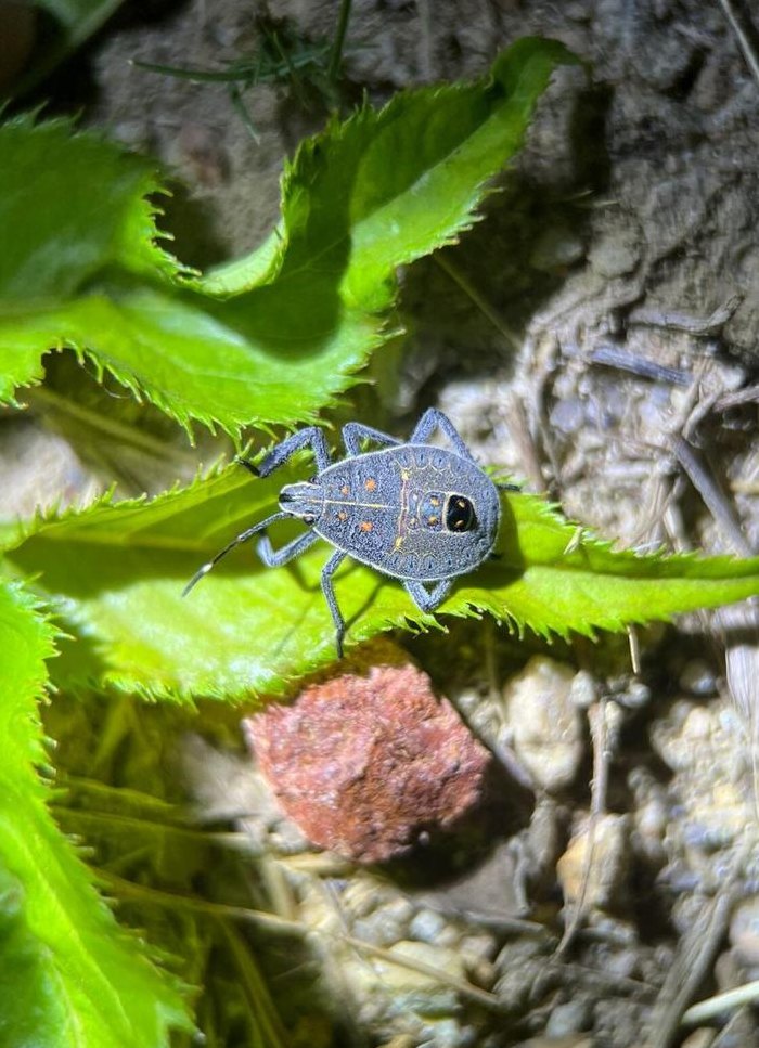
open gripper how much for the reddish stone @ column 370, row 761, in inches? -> ~0.6 inches.
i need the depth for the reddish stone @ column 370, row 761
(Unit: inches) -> ~4.1 inches.
